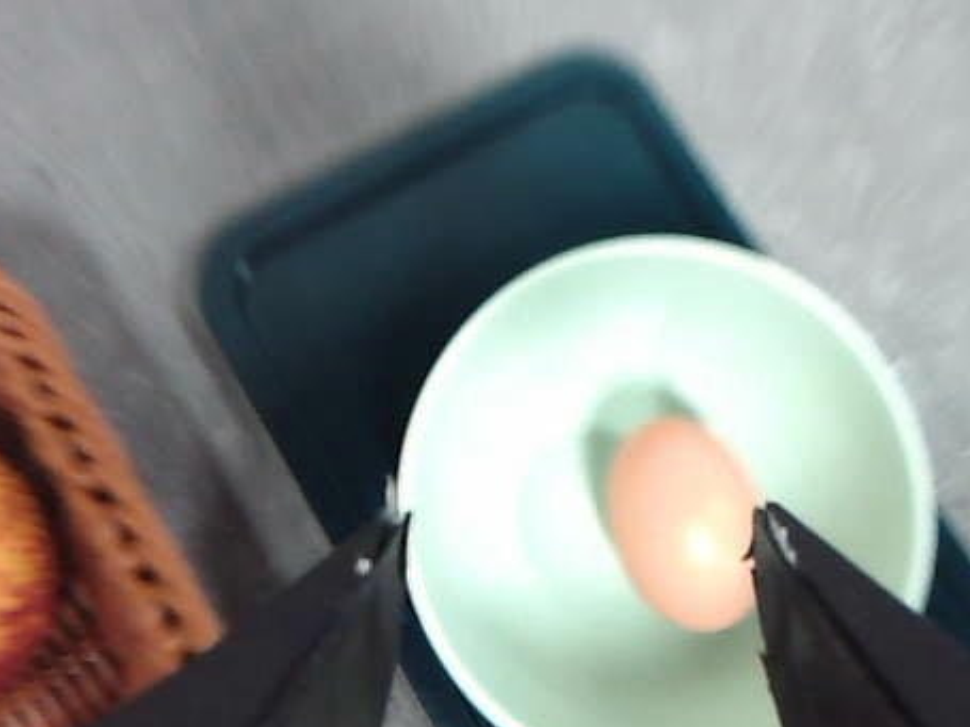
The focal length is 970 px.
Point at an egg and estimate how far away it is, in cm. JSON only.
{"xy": [683, 497], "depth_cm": 29.0}
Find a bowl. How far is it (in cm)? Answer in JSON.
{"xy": [627, 331], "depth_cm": 29.4}
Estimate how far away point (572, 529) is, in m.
0.295
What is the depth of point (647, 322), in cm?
29.2
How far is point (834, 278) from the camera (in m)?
0.332
